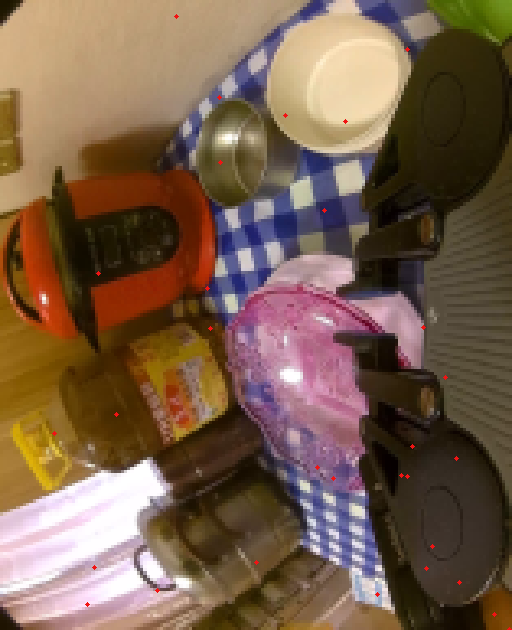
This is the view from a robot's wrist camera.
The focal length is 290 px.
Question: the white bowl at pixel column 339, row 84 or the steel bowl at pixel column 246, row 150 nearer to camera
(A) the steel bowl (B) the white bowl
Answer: B

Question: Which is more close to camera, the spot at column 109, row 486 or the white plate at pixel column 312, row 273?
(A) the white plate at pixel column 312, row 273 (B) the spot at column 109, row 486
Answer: A

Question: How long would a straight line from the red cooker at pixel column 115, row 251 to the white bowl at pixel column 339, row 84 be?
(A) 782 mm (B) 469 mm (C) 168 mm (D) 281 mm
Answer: D

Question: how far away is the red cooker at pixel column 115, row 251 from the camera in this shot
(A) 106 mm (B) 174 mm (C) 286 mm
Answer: C

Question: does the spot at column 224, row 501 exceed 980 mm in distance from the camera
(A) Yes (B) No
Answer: B

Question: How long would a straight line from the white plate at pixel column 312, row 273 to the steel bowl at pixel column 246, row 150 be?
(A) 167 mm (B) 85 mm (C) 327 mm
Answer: A

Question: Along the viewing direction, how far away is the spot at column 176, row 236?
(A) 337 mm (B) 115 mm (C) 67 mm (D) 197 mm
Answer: A

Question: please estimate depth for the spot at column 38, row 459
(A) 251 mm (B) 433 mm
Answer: A

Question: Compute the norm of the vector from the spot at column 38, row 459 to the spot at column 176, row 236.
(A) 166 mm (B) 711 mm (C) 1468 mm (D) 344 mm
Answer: D

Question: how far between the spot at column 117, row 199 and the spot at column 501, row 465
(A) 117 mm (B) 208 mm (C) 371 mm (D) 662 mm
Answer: C

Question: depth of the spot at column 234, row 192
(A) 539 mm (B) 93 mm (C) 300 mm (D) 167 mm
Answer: C

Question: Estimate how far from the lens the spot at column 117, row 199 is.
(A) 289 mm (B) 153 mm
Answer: A

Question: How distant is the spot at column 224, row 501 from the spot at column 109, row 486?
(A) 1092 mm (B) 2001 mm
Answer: A

